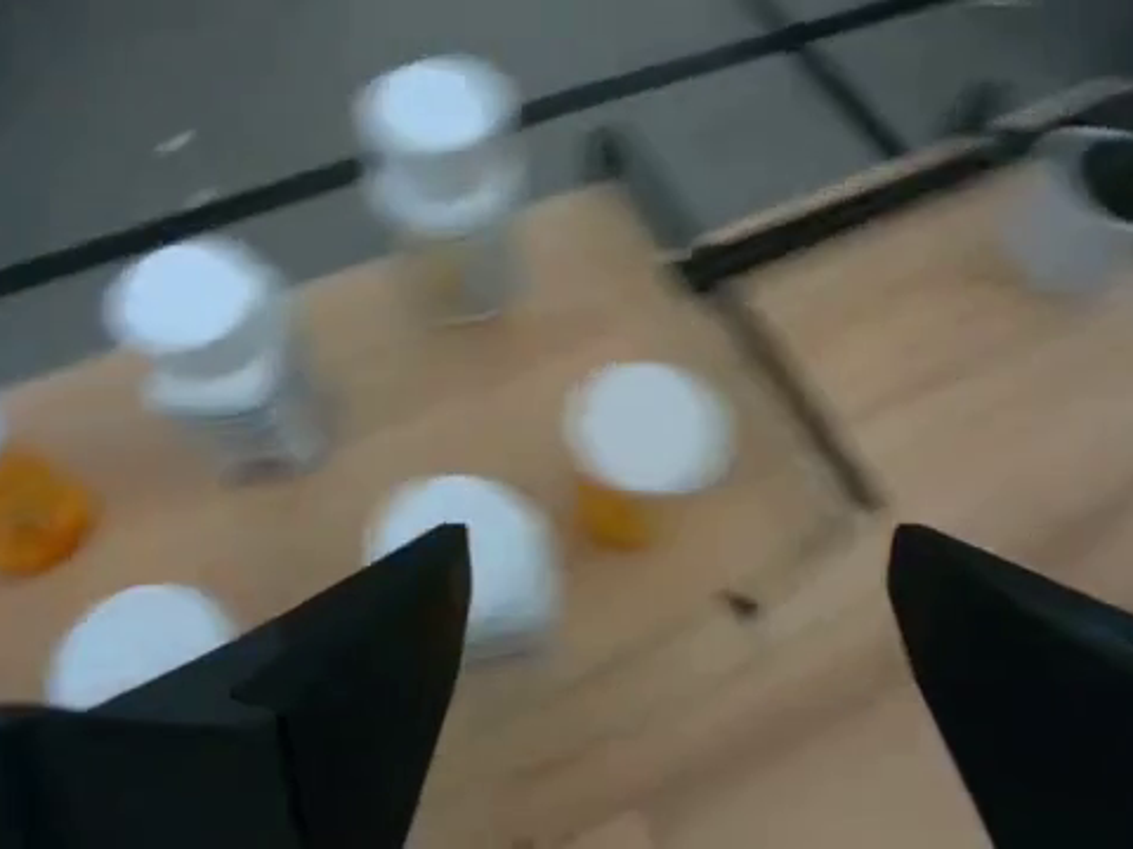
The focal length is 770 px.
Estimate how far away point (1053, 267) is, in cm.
53.4
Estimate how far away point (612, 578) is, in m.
0.279
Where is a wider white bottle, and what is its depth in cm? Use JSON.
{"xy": [435, 109], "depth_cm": 25.0}
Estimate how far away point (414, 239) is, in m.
0.268
